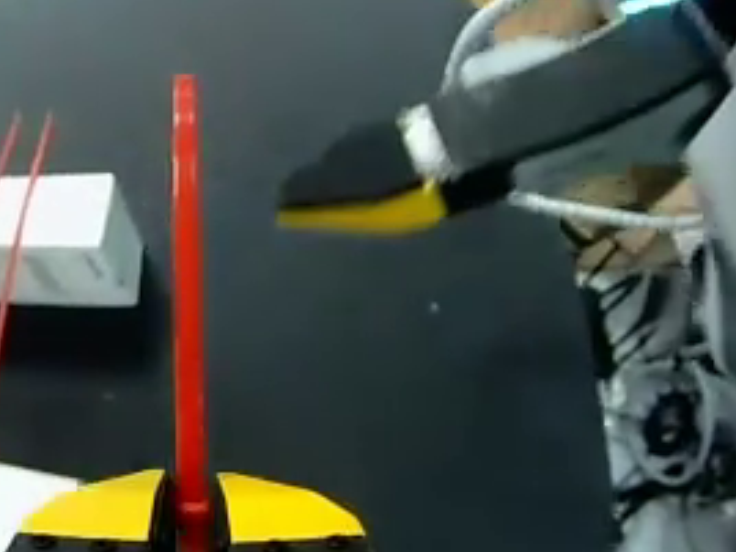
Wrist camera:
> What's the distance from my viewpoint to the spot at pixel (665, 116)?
0.136 m
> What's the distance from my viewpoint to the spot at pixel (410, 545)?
0.408 m
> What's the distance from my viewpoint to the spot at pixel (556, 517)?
0.428 m
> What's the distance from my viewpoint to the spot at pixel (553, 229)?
0.549 m
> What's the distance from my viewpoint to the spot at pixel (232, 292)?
0.480 m
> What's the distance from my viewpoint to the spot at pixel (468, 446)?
0.448 m
